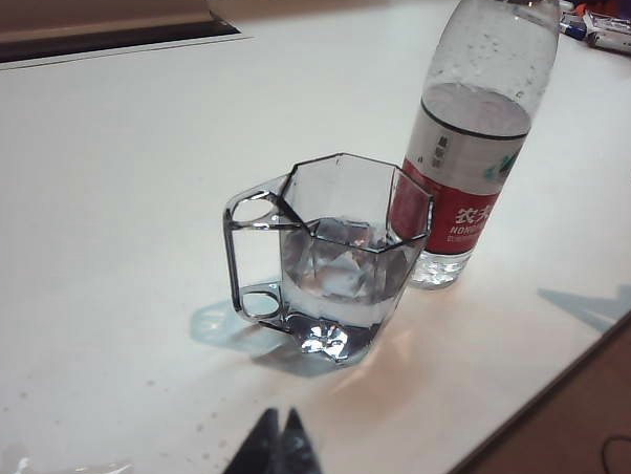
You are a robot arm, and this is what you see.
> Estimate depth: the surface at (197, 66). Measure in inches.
22.2 inches.
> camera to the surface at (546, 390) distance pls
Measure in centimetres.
29.0 centimetres.
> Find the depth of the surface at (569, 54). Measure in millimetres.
771 millimetres.
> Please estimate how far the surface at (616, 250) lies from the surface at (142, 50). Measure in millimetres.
549 millimetres.
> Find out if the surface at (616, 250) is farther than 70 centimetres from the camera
Nope.
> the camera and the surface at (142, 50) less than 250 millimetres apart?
Nope.
